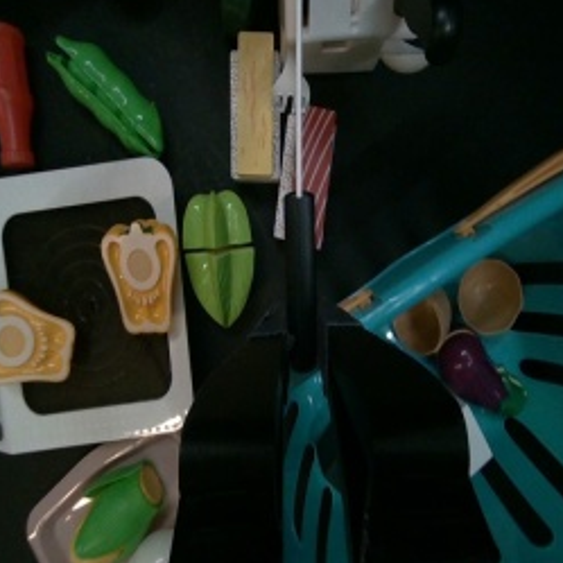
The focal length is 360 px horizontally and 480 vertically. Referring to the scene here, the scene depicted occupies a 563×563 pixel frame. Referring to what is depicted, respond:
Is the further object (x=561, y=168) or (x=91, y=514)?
(x=91, y=514)

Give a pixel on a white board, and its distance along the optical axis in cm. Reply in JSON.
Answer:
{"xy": [84, 283], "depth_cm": 26.6}

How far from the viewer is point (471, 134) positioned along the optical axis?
11.52 inches

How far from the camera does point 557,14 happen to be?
0.941 feet

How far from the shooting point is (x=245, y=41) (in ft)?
0.84

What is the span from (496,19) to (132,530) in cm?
42.6

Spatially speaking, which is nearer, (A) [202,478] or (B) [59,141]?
(A) [202,478]

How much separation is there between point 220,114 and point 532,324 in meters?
0.28

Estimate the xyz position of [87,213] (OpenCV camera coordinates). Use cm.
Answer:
(-14.4, -3.8, 26.2)

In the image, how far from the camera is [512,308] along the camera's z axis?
266 millimetres

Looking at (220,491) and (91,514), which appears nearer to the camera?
(220,491)

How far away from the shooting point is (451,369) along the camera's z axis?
0.895 feet

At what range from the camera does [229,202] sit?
0.26 meters

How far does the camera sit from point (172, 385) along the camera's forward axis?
27.1cm

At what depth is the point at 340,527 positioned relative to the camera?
28.2 cm

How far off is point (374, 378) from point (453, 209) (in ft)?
0.82

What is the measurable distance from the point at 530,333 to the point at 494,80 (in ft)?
0.52

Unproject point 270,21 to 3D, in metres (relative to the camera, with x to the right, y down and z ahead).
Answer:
(-0.009, -0.154, 0.278)
